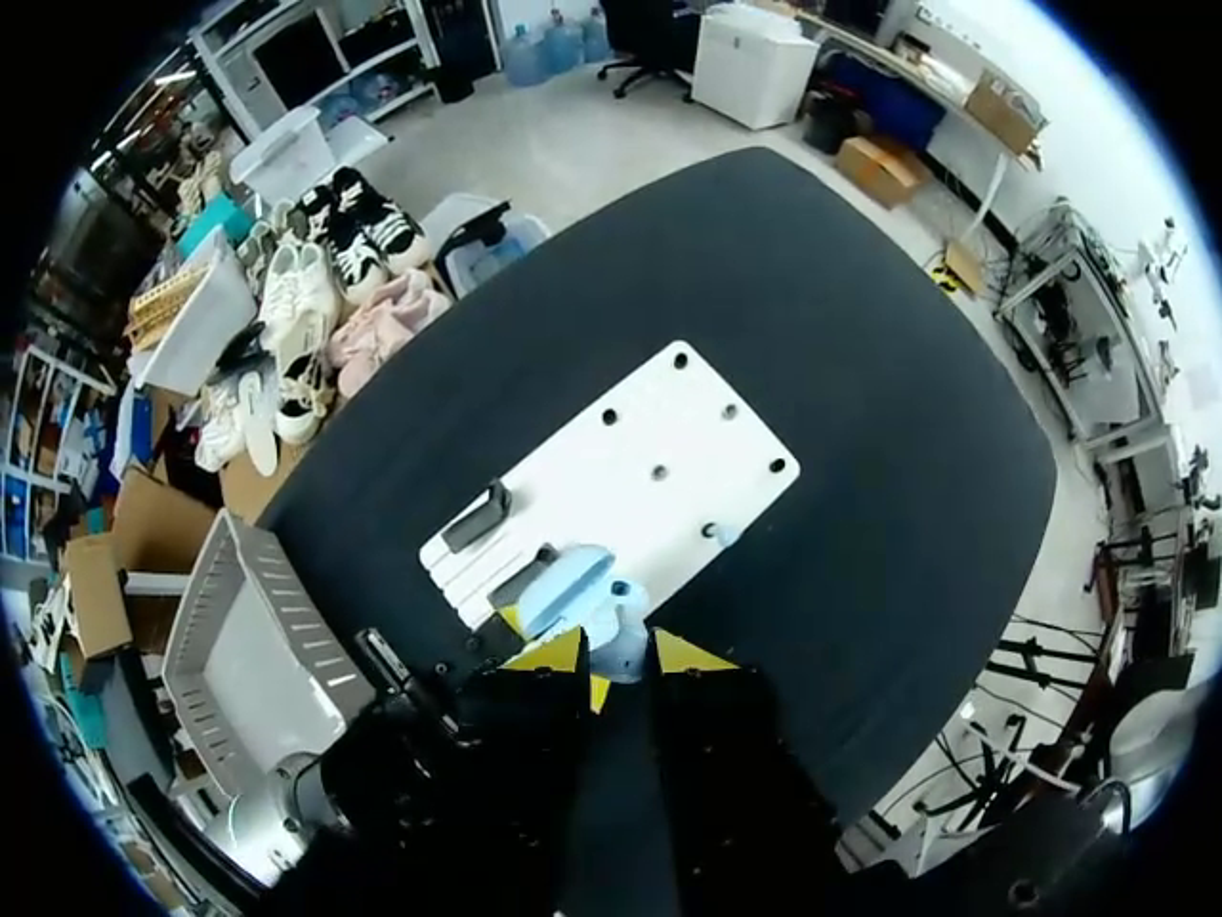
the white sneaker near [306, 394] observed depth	54.7 cm
